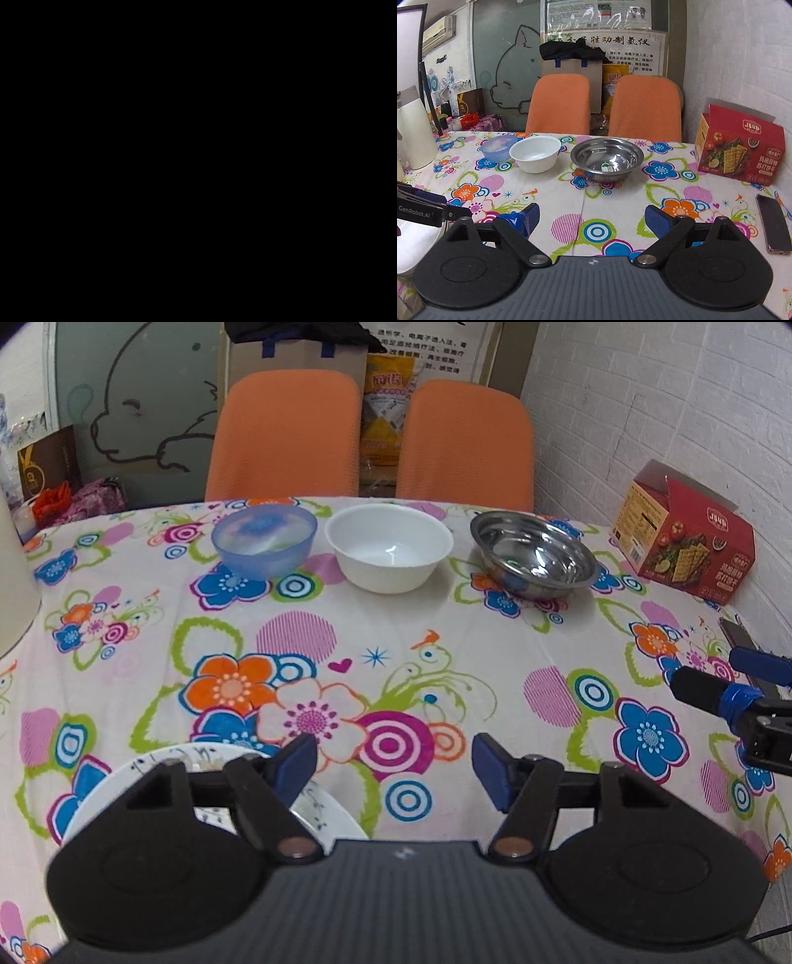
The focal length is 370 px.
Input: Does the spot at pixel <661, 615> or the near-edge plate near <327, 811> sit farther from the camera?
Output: The spot at pixel <661, 615>.
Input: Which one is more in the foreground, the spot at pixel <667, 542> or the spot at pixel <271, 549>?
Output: The spot at pixel <271, 549>.
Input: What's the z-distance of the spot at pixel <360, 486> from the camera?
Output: 103.0 cm.
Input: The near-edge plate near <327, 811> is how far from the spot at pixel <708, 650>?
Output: 48.1 cm.
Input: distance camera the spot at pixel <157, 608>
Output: 27.4 cm.
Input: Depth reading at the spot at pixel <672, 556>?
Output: 41.9 cm.
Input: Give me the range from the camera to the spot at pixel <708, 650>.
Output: 36.4 cm.
